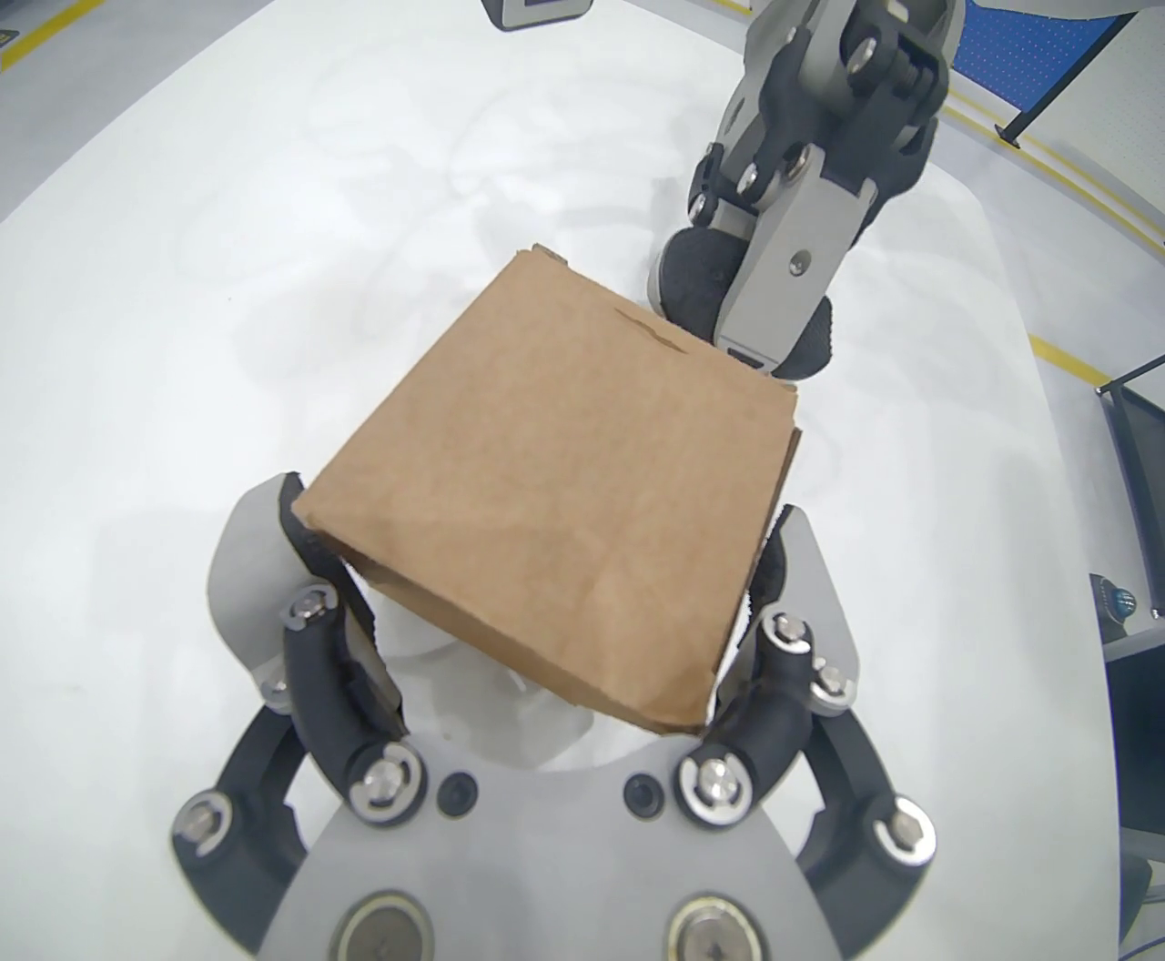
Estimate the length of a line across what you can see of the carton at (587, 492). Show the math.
Actual size ≈ 8.5 cm
Edges: (397, 385), (746, 582)
Size in pixels = √((746 - 397)² + (582 - 385)²) = 401 px
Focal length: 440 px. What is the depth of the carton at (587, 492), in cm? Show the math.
Depth = focal length × actual size / size in pixels = 440 × 8.5 / 401 = 9.3 cm
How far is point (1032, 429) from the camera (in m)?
0.276
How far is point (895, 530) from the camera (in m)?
0.211
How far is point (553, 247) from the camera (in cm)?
22.2
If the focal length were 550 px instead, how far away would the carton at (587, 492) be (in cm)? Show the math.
Depth = focal length × actual size / size in pixels = 550 × 8.5 / 401 = 11.7 cm
